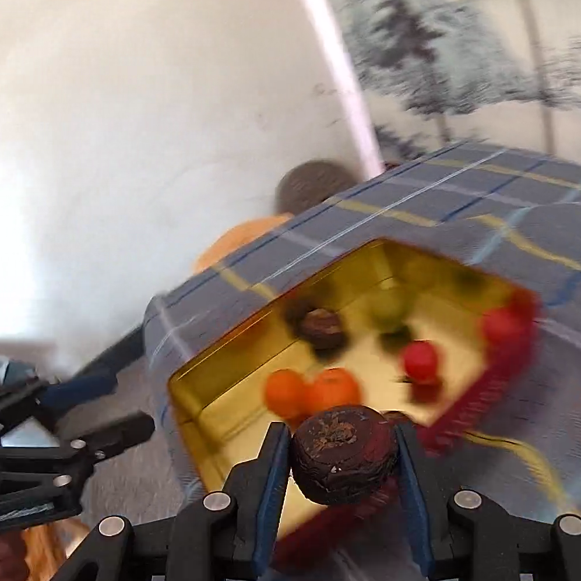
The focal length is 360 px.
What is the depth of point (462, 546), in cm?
6.2
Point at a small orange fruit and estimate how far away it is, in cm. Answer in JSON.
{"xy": [334, 387], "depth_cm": 23.0}
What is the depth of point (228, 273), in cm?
48.8
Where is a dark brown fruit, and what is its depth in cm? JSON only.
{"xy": [343, 450], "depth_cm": 10.3}
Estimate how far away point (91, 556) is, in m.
0.049
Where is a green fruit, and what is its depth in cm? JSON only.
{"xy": [388, 306], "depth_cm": 27.7}
